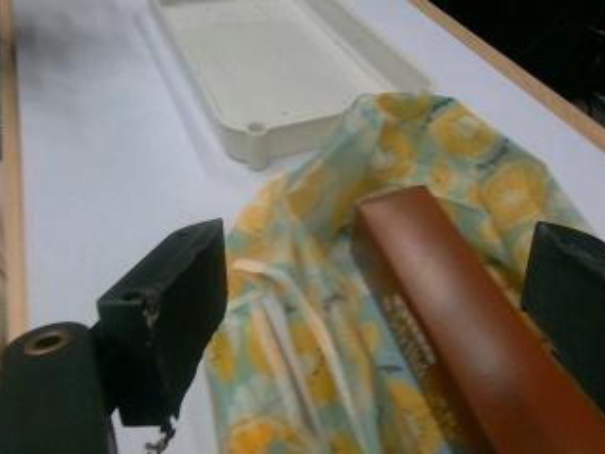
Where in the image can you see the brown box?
[462,331]

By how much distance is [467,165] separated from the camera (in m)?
0.295

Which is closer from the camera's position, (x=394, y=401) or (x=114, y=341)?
(x=114, y=341)

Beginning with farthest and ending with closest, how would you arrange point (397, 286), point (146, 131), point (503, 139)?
point (146, 131)
point (503, 139)
point (397, 286)

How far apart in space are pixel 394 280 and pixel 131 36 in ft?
1.335

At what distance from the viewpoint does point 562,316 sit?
0.079m

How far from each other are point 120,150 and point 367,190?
200 millimetres

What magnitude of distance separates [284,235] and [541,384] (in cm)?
15.4

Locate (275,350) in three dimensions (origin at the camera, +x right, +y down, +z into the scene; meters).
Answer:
(-0.014, 0.066, 0.222)

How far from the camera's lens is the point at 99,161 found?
33.0 cm

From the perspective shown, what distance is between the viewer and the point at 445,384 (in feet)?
0.635

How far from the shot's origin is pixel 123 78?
40.5 centimetres

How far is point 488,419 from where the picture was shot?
6.75 inches

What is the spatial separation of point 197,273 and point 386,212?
17.4cm

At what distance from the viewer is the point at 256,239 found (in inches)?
10.53

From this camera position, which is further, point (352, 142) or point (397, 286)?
point (352, 142)

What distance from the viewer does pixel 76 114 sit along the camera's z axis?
14.36 inches

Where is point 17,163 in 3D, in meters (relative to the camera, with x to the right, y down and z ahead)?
(-0.212, -0.047, 0.322)
